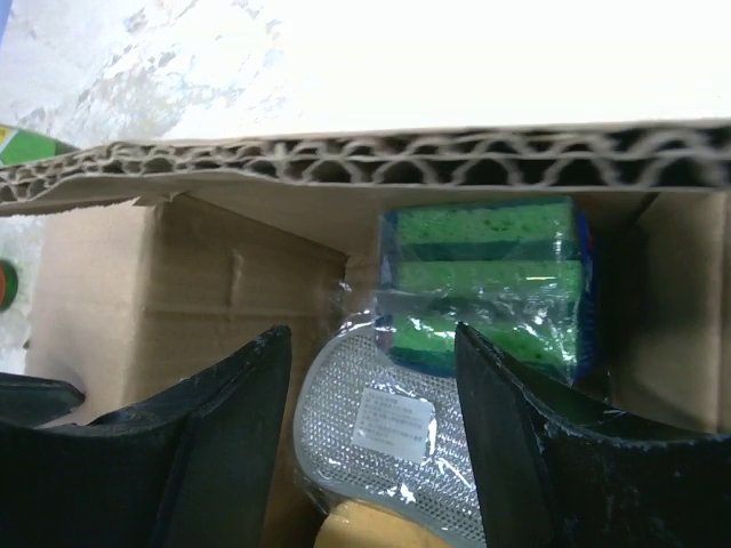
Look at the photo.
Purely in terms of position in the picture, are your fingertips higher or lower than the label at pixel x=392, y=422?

higher

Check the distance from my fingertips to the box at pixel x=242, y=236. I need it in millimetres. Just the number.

102

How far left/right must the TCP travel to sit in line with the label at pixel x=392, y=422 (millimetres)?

right 11

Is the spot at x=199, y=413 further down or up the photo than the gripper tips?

down

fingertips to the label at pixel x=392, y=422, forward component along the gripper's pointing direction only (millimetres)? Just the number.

11

